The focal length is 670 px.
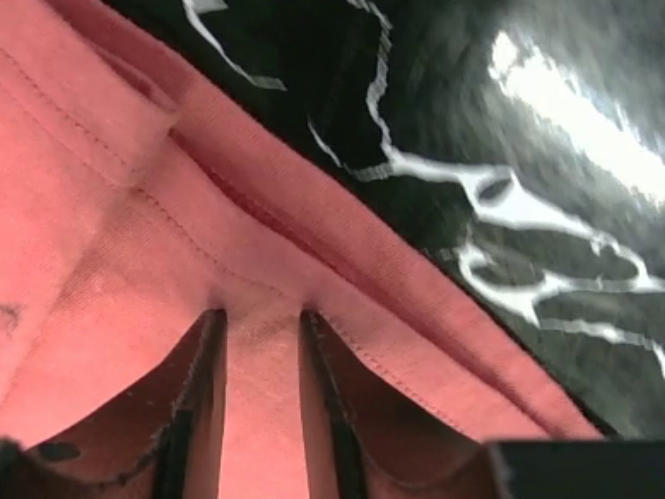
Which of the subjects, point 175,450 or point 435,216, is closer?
point 175,450

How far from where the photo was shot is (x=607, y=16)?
115mm

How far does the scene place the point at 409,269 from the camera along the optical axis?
0.463 feet

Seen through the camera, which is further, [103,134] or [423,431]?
[103,134]

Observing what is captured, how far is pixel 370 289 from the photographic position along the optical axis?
14.4cm

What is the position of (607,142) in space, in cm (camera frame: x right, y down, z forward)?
(4.9, -1.9, 12.5)

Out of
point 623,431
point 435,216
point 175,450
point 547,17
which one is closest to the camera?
point 175,450

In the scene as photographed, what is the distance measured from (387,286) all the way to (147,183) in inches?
2.14

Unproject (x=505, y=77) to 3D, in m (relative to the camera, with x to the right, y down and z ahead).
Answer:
(0.030, -0.030, 0.121)

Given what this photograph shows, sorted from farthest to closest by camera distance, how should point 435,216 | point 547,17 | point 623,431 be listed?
point 623,431, point 435,216, point 547,17

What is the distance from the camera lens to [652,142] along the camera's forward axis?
0.409 ft

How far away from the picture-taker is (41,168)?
0.436ft

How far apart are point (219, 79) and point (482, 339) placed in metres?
0.08

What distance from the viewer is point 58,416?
170mm

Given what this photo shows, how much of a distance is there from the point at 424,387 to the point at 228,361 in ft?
0.15

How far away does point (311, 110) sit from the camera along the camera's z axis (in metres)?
0.13

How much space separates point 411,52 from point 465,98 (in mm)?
13

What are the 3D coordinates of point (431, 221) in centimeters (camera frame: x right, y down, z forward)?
(1.9, -0.6, 13.6)

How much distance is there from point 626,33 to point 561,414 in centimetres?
8.3

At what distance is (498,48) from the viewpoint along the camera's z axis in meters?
0.12

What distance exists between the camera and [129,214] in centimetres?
13.8

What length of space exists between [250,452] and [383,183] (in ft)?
0.26

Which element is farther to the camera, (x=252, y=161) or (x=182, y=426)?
(x=252, y=161)
